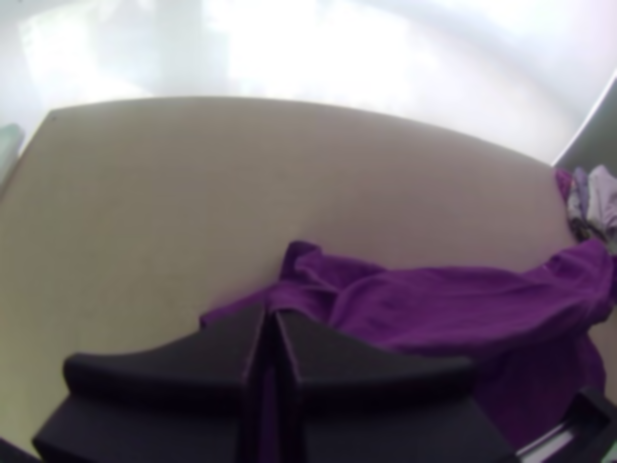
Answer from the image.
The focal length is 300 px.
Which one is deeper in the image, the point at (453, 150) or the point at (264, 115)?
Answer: The point at (453, 150)
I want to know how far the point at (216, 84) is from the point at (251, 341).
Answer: 63.5 cm
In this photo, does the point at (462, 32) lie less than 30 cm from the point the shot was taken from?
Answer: No
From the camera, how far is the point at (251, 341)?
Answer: 6.7 cm
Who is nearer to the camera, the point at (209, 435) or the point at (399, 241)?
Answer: The point at (209, 435)
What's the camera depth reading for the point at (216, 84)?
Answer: 56.7 cm
